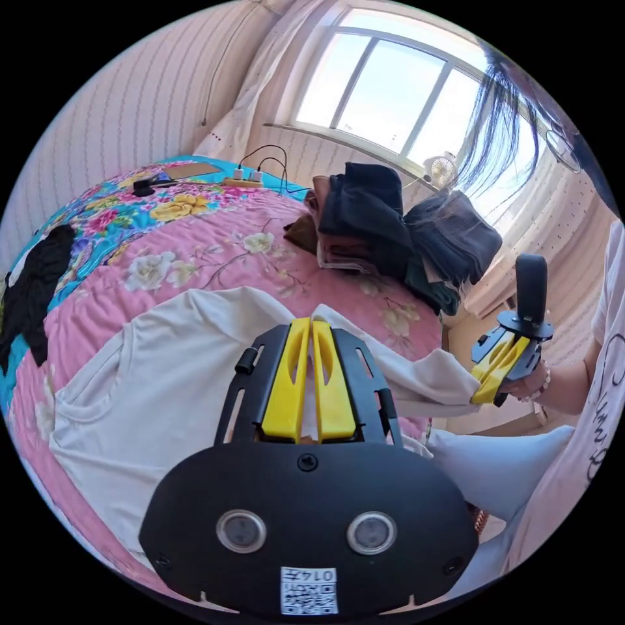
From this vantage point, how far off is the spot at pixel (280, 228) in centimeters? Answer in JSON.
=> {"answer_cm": 47.5}
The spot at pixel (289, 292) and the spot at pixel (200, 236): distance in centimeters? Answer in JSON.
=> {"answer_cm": 27.2}
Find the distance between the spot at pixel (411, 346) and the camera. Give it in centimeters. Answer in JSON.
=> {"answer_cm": 38.1}
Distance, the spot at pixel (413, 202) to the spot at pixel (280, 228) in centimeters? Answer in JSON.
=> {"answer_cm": 106.4}
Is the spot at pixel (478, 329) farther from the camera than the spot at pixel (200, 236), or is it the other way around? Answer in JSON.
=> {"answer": "spot at pixel (478, 329)"}
